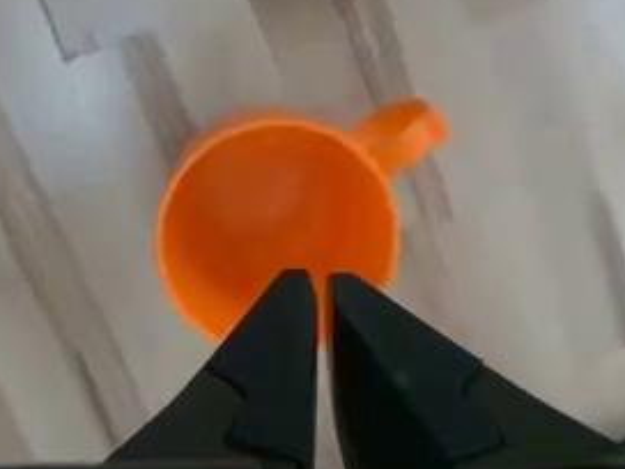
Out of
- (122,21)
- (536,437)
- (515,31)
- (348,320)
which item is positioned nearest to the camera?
(536,437)

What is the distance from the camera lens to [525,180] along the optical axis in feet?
1.204

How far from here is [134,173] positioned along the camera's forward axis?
33.7cm

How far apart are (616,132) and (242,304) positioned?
0.202m

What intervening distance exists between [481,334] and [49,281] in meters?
0.210

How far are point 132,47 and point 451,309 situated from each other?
197mm

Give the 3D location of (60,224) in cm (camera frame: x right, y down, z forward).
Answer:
(-11.6, -0.5, 33.7)

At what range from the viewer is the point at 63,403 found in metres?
0.356

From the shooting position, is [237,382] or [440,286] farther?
[440,286]

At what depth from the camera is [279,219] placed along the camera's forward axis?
34.9 centimetres

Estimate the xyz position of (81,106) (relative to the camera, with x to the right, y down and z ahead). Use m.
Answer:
(-0.104, -0.057, 0.327)

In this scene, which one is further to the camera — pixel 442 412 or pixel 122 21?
pixel 122 21

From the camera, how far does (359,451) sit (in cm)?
9.1

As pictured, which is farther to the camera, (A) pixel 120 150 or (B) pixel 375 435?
(A) pixel 120 150

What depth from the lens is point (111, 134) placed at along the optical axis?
1.087 feet

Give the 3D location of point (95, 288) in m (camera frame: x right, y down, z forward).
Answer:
(-0.102, 0.025, 0.346)

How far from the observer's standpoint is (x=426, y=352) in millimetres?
82

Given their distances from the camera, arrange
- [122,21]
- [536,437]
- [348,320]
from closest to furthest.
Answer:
[536,437]
[348,320]
[122,21]

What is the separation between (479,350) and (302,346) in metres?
0.316

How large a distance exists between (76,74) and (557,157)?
22.9 centimetres

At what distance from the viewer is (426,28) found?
0.343 m

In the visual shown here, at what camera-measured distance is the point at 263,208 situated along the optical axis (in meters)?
0.347

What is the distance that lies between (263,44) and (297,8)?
23 millimetres
